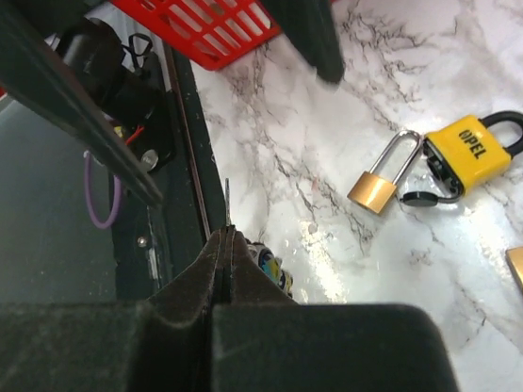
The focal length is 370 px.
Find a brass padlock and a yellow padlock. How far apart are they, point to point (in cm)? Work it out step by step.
Brass padlock: pixel (371, 190), depth ≈ 28.5 cm
Yellow padlock: pixel (464, 153), depth ≈ 24.6 cm
Offset in the image plane ≈ 5.5 cm
Depth offset = 28.5 − 24.6 = 3.9 cm
Total distance = √(offset in the image plane² + depth offset²) = √(5.5² + 3.9²) = 6.7 cm
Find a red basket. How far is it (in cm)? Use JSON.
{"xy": [200, 7], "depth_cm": 35.8}
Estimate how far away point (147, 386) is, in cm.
4.0
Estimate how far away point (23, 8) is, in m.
0.120
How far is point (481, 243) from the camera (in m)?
0.247
